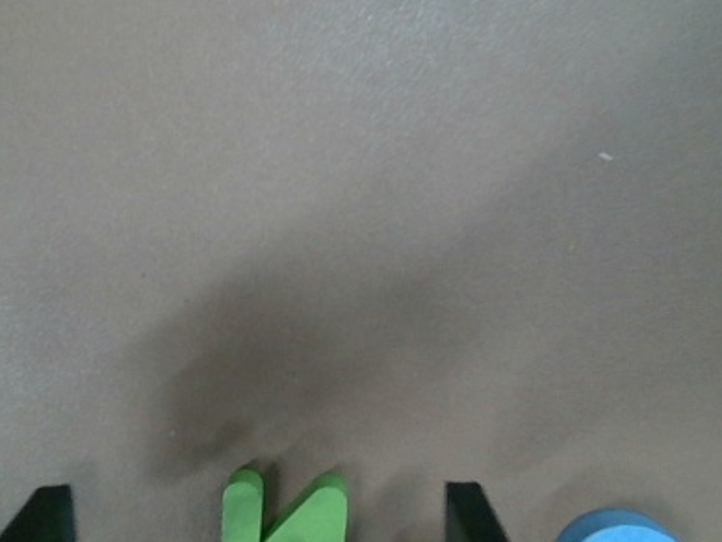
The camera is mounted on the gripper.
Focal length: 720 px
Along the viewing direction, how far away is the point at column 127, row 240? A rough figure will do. 17 centimeters
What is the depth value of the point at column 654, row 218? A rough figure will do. 18 centimeters
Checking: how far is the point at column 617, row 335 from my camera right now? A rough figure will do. 18 centimeters
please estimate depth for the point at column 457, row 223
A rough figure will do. 17 centimeters
